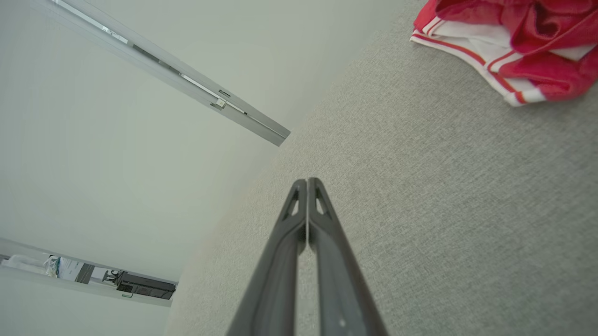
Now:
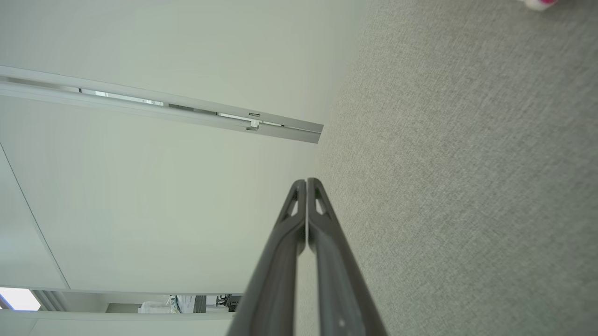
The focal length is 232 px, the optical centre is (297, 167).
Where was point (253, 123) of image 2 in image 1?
[219, 101]
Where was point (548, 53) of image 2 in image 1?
[507, 140]
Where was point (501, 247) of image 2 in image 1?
[427, 282]
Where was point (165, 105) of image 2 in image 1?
[129, 44]
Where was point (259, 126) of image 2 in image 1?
[224, 107]
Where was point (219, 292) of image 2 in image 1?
[112, 266]
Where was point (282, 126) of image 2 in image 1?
[246, 115]
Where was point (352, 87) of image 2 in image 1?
[334, 106]
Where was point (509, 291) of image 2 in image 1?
[424, 320]
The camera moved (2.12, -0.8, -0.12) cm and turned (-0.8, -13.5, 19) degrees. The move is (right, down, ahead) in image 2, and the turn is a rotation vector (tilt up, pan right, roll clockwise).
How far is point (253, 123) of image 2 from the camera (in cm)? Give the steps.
Match in image 1: (219, 101)
Lens distortion: small
With the camera's turn undone = (219, 101) rotated by (0.8, 13.5, -19) degrees = (259, 120)
Disparity in x = 259 - 253 = 6 px, too small to triangulate
Depth ≈ 75.4 cm
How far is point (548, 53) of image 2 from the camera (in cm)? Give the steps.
Match in image 1: (507, 140)
Lens distortion: too large to triangulate
Depth ≈ 10.7 cm
